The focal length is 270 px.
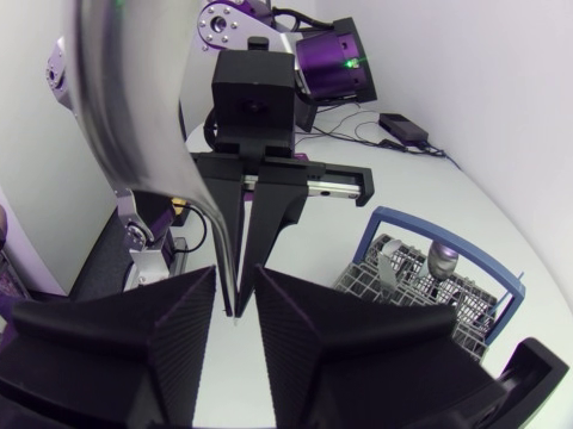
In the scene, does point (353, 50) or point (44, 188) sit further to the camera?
point (44, 188)

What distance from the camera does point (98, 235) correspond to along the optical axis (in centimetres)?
148.4

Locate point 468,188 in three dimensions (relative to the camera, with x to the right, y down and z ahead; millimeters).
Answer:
(599, -72, 736)

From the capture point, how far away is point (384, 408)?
0.030m

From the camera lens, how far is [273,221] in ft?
0.490

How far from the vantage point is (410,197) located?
0.692m

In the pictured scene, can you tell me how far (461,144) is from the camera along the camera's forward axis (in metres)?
0.819

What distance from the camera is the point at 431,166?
2.767ft

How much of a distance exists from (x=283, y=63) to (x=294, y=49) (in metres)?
0.077

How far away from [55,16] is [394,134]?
6.251 ft

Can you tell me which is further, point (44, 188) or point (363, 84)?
point (44, 188)

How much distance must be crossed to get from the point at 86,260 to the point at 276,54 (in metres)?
1.764

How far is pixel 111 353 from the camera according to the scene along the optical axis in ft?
0.111

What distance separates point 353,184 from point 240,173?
7.6 centimetres

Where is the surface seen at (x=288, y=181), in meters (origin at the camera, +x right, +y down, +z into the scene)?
(0.001, -0.019, 0.159)

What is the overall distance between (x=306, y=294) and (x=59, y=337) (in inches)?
2.16

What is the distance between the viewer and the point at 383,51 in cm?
117.5

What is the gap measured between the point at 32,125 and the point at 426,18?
1838 millimetres

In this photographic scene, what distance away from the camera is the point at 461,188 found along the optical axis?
2.404ft

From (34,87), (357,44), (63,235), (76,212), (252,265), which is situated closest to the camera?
(252,265)

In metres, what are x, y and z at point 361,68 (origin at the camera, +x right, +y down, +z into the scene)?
(0.060, -0.107, 0.178)

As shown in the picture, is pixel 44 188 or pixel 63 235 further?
pixel 63 235

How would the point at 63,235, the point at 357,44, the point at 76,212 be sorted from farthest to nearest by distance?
the point at 76,212 > the point at 63,235 > the point at 357,44
